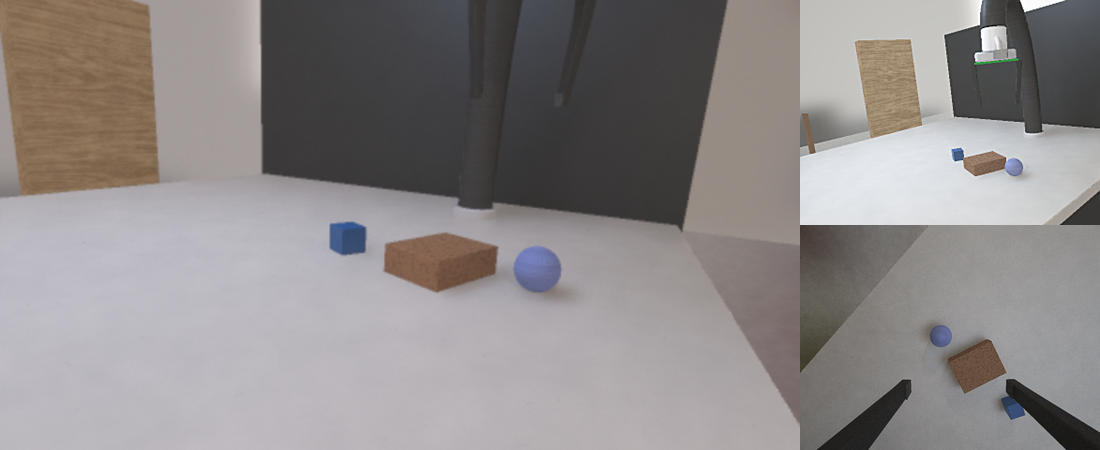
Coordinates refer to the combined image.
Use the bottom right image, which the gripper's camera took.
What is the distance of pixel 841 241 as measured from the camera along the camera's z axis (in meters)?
0.896

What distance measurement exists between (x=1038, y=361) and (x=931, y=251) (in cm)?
39.1

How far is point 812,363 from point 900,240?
0.920 m

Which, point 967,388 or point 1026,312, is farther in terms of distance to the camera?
point 1026,312

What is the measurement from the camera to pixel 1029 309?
34.0 cm

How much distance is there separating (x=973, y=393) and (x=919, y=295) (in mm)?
290

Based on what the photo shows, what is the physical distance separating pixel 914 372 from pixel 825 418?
0.885 feet

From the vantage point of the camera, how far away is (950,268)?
32.4 cm

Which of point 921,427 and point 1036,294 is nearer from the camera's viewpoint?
point 1036,294

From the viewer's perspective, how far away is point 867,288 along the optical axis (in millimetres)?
932

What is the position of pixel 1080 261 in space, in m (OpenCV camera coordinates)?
(0.324, -0.188, 0.331)

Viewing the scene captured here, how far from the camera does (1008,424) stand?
37.3 centimetres

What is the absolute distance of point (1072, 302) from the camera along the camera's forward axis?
1.120 ft

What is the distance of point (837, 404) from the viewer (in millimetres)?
353

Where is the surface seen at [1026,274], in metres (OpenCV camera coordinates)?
(0.190, -0.156, 0.331)

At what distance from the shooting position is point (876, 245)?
904 millimetres

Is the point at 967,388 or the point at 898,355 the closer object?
the point at 967,388
